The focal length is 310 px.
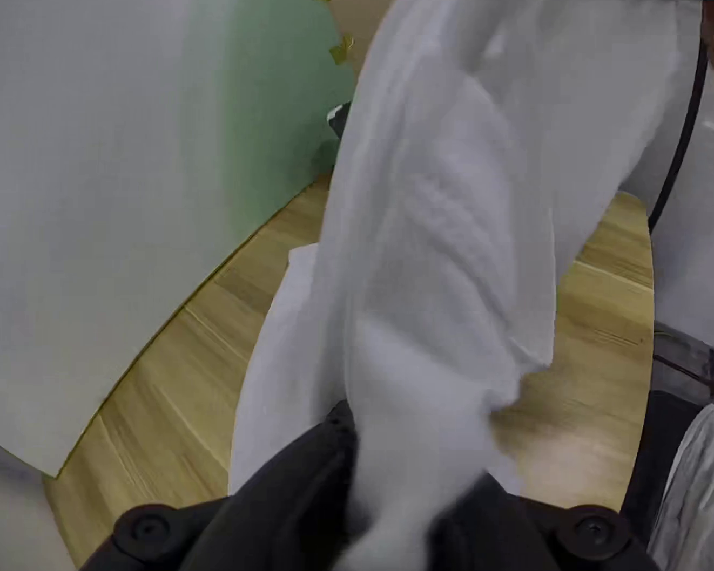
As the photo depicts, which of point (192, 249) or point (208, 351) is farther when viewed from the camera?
point (192, 249)

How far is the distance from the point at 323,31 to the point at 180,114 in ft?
1.415

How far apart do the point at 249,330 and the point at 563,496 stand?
1.563ft

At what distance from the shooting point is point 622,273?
368 millimetres

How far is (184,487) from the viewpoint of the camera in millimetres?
312

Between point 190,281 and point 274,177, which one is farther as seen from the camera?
point 274,177

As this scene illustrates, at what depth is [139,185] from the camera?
40.9 centimetres

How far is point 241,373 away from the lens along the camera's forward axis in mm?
411

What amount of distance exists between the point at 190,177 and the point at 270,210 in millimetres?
196

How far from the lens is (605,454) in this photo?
0.234 m

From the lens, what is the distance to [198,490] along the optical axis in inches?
12.11

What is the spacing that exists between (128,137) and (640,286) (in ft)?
2.773

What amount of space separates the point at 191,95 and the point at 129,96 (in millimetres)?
116

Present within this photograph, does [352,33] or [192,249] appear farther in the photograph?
[352,33]

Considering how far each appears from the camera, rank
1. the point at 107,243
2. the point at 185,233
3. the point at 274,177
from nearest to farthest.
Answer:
the point at 107,243, the point at 185,233, the point at 274,177

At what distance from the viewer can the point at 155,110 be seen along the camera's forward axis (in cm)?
38.7

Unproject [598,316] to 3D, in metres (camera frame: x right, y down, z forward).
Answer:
(0.334, 0.046, 0.340)

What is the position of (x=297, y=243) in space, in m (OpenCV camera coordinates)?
(-0.113, -0.079, 0.570)

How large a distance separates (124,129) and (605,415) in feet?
2.561

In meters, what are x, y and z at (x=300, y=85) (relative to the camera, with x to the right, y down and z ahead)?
(-0.133, -0.454, 0.595)

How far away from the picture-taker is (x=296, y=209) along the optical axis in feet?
2.129

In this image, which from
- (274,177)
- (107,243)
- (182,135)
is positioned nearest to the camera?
(107,243)

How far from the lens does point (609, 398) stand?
271 mm
